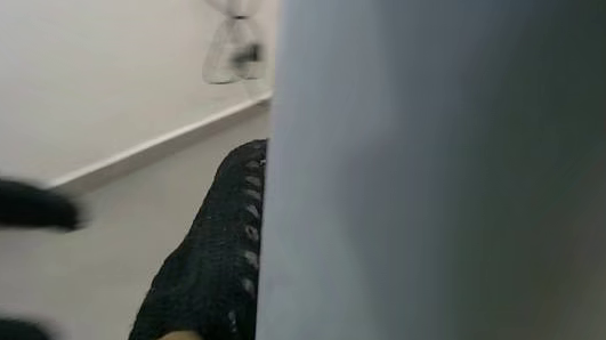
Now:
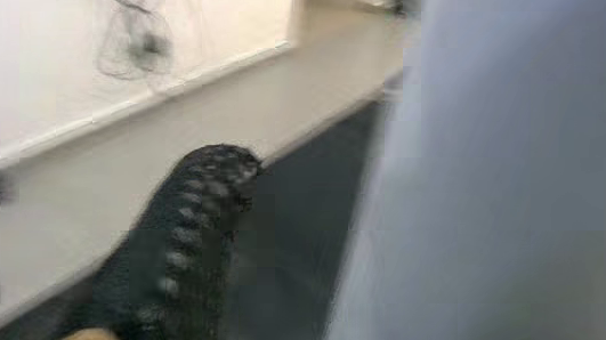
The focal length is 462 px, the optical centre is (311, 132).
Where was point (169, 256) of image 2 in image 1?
on the gripper
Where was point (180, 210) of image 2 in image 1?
on the gripper
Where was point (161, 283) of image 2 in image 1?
on the gripper
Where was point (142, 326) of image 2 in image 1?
on the gripper
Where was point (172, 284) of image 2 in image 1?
on the gripper
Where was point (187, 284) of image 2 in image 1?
on the gripper
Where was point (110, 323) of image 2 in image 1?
on the gripper
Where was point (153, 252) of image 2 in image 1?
on the gripper
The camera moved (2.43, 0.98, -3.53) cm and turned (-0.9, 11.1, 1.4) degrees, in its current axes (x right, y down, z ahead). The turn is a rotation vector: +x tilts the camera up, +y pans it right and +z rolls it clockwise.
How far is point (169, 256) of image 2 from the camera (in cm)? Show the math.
Same point in image 1: it moves with the camera, so can't triangulate
Estimated depth ≈ 6.7 cm
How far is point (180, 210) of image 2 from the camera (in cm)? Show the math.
Same point in image 1: it moves with the camera, so can't triangulate
Estimated depth ≈ 7.4 cm
